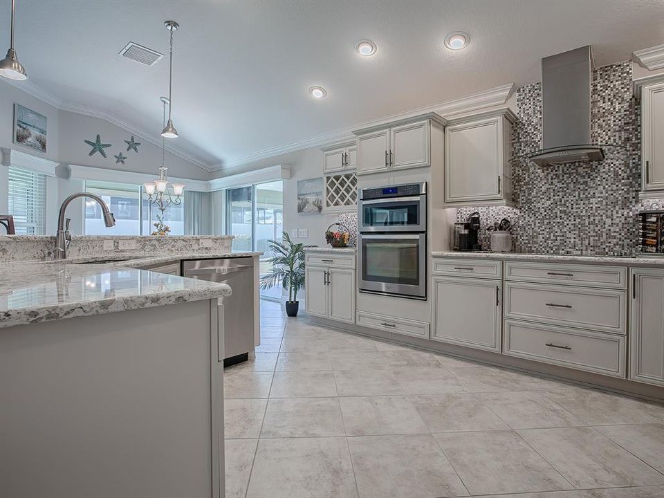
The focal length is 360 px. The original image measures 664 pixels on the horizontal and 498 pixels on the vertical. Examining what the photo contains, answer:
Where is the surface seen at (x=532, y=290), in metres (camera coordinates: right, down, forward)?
(1.54, 0.32, 2.78)

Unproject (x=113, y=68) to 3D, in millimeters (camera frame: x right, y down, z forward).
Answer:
(-2726, -2252, 4508)

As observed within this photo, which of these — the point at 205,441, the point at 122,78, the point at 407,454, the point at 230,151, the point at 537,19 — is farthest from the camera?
the point at 230,151

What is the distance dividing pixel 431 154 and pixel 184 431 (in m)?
3.09

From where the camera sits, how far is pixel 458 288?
3.17 meters

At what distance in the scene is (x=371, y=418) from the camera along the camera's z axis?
6.96ft

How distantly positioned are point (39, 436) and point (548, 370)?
121 inches

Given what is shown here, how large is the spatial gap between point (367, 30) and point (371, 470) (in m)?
3.31

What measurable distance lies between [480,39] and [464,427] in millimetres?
2952

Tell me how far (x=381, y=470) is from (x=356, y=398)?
741mm

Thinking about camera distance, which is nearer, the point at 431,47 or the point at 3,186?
the point at 431,47

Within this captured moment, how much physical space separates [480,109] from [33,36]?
470 cm

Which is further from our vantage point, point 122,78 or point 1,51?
point 122,78

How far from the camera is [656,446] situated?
183cm

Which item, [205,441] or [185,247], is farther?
[185,247]

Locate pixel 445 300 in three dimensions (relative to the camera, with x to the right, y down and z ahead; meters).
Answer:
(1.02, 0.46, 3.25)

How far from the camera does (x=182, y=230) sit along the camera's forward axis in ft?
22.9

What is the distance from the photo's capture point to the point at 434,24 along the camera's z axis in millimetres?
2980

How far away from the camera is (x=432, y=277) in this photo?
11.0 feet

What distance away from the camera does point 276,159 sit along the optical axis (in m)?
5.85

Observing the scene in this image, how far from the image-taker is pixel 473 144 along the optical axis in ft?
11.0

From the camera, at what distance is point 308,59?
12.1ft

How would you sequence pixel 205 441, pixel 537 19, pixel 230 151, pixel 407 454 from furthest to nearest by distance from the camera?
pixel 230 151 > pixel 537 19 > pixel 407 454 > pixel 205 441
